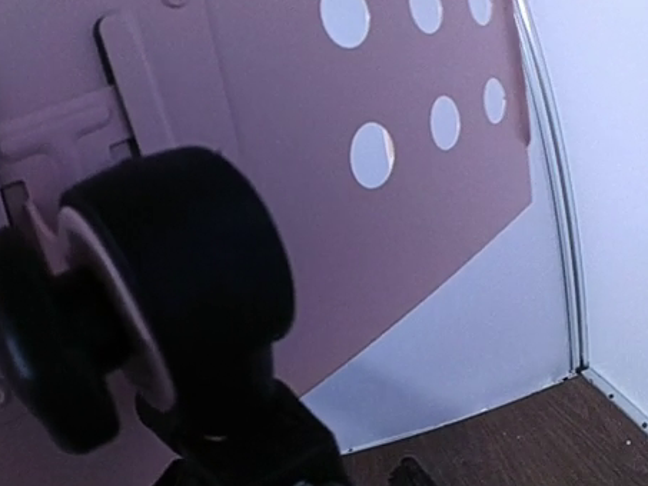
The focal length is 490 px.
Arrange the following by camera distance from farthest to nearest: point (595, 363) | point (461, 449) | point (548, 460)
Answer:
point (595, 363) > point (461, 449) > point (548, 460)

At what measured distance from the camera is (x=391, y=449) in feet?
2.419

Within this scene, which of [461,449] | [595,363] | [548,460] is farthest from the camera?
[595,363]

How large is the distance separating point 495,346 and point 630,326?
9.41 inches

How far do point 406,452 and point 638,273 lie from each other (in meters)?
0.440

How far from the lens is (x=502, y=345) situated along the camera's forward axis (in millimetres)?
795

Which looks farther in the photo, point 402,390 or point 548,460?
point 402,390

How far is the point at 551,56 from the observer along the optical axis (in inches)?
26.17

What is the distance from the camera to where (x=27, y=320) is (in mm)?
51

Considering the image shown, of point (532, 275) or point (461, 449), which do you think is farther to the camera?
point (532, 275)

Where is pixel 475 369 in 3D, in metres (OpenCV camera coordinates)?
(0.265, 0.220, 0.799)

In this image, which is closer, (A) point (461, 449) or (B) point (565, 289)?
(A) point (461, 449)

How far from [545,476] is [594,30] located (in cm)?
60.1

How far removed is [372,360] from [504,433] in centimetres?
24.7

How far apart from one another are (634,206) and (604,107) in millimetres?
140

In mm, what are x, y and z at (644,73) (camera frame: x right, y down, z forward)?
(389, -196, 472)

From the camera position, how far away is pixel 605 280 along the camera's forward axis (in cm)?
68.3

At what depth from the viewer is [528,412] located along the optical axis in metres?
0.716

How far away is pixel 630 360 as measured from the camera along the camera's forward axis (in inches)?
25.27

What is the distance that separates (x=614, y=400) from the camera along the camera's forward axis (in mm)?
660

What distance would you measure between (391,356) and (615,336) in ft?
1.229

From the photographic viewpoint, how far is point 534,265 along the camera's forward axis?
77.0 cm

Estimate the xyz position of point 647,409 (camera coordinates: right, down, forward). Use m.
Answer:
(0.496, 0.256, 0.601)
